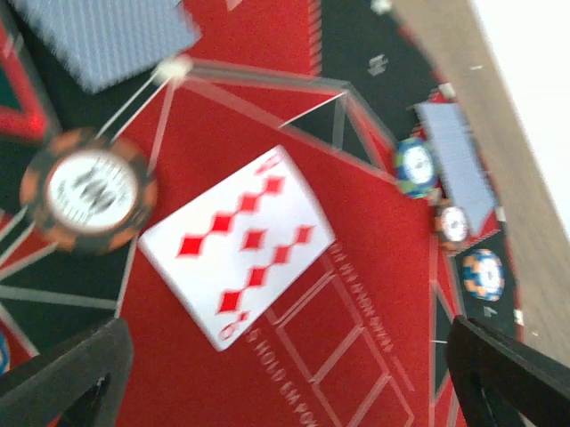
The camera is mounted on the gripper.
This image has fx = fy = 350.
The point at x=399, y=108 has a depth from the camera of 256 mm.
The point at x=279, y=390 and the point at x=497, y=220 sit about 265 mm from each other.
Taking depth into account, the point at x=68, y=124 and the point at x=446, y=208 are 240 mm apart.
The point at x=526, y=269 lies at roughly 346 mm from the camera.
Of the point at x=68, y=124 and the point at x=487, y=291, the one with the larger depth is the point at x=487, y=291.
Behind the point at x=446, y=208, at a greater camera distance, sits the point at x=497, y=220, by 64 mm.
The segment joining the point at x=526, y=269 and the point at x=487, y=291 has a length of 113 mm.
